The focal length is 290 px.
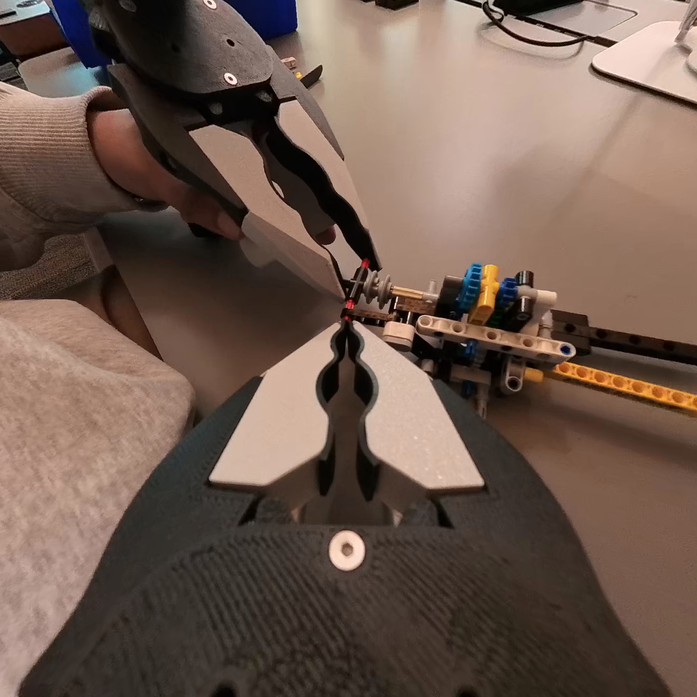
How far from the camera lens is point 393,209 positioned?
243 millimetres

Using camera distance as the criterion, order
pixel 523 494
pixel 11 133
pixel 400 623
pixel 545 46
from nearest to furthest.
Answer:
1. pixel 400 623
2. pixel 523 494
3. pixel 11 133
4. pixel 545 46

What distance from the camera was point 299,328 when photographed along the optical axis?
19.7 centimetres

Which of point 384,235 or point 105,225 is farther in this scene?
point 105,225

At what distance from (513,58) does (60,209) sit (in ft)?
1.610

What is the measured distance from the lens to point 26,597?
0.087 meters

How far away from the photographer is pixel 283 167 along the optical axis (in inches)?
6.81

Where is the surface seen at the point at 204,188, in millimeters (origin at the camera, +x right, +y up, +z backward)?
(-64, 71, -130)

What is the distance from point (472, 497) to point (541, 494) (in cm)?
1.5

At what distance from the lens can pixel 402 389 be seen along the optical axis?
3.56 inches

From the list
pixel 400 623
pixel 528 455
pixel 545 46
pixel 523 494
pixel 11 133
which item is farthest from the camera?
pixel 545 46

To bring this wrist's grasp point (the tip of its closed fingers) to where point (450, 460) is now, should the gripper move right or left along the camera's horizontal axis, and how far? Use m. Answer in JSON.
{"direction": "right", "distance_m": 0.024}

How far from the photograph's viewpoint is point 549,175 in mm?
251

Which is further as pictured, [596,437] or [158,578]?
[596,437]

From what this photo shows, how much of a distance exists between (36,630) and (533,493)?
14.0cm

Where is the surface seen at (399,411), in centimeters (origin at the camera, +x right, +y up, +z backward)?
(1.5, -1.8, -8.3)

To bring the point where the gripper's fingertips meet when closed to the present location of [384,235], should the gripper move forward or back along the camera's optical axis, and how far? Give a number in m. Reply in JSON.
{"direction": "forward", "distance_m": 0.078}

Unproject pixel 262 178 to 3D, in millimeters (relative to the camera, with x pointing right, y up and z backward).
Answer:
(-41, 82, -140)

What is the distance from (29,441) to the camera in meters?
0.110

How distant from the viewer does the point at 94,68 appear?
40.6 cm

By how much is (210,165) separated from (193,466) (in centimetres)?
12.7

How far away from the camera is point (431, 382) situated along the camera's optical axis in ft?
0.307

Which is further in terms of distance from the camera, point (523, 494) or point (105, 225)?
point (105, 225)

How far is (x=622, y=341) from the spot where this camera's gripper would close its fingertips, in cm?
14.9

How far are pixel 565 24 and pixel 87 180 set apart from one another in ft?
1.922

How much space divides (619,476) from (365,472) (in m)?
0.150

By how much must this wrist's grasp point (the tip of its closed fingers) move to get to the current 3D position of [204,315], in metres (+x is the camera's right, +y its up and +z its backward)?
(-0.102, 0.009, -0.053)
